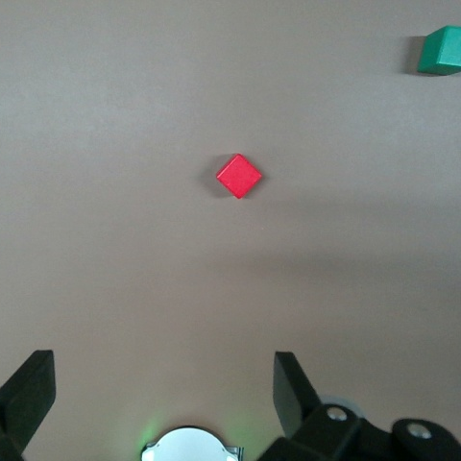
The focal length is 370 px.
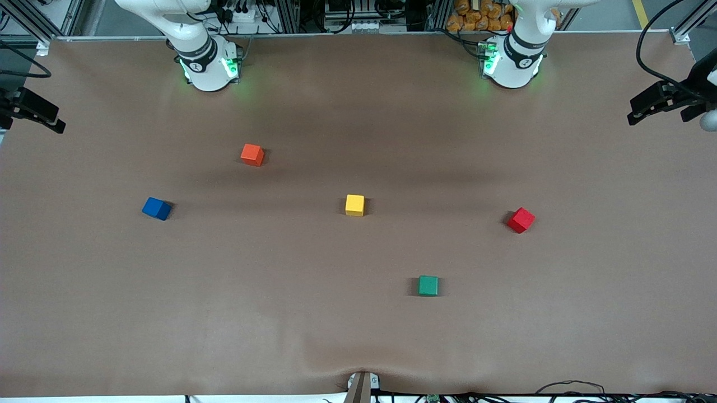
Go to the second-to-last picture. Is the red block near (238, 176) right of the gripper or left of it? right
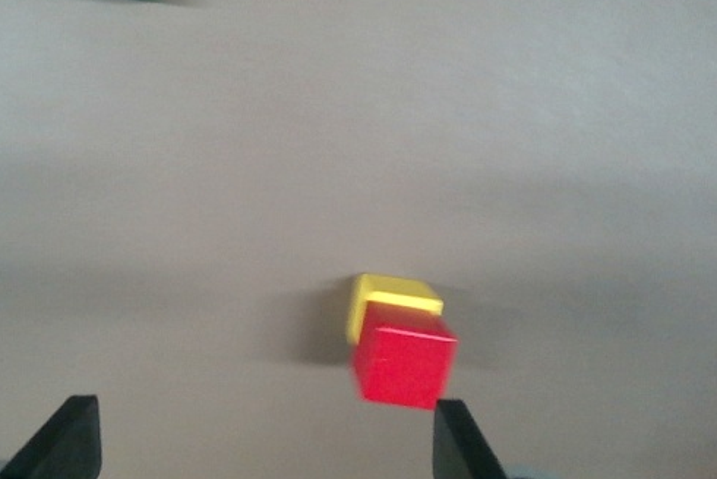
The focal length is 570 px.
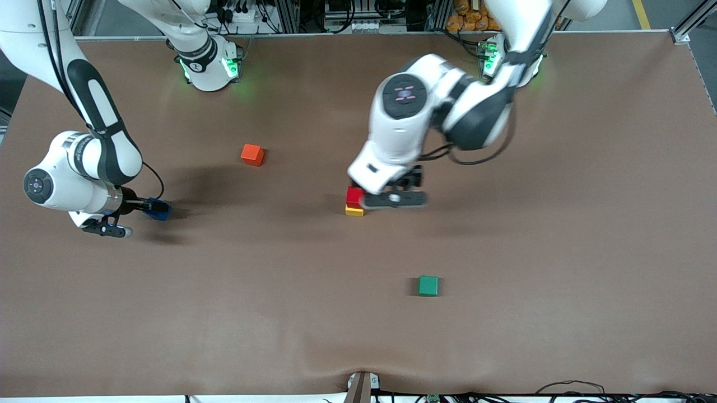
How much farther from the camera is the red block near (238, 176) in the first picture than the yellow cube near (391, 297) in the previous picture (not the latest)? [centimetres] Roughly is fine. 17 cm
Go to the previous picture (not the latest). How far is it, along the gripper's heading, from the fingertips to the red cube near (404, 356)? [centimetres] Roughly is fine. 18 cm
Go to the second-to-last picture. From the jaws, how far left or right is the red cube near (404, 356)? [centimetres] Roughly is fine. 7 cm to the right
